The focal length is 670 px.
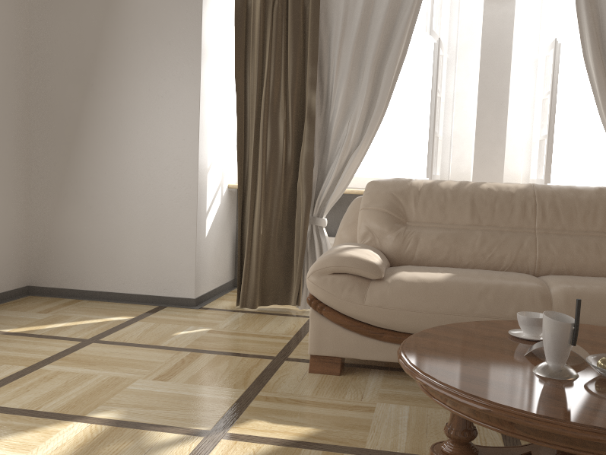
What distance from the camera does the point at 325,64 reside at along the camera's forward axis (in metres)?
4.32

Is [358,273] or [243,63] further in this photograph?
[243,63]

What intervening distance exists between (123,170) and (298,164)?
1146mm

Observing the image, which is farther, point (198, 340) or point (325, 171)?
point (325, 171)

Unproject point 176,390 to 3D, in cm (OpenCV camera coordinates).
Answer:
(-51, 66, 273)

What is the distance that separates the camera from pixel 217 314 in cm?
422

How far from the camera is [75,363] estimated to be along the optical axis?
305 centimetres

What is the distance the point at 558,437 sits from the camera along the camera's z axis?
1496mm

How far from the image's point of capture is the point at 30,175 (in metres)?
4.55

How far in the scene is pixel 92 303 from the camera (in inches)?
173

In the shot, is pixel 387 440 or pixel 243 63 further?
pixel 243 63

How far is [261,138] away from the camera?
431 centimetres

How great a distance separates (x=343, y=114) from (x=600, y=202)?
1.66m

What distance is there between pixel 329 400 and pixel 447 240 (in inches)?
44.3

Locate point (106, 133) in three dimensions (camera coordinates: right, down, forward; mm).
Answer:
(-1290, -614, 4427)

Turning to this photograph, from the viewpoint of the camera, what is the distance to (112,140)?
4421 millimetres

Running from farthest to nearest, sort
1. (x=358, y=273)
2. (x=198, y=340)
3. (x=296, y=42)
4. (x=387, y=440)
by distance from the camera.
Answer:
(x=296, y=42)
(x=198, y=340)
(x=358, y=273)
(x=387, y=440)

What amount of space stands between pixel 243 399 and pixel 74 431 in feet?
2.19

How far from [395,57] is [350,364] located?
2.01 m

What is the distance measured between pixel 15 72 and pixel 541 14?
3613 millimetres

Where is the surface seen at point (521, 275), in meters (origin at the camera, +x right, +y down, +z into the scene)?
(0.99, 0.22, 3.06)

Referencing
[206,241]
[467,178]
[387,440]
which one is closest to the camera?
[387,440]

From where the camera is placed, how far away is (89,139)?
445cm
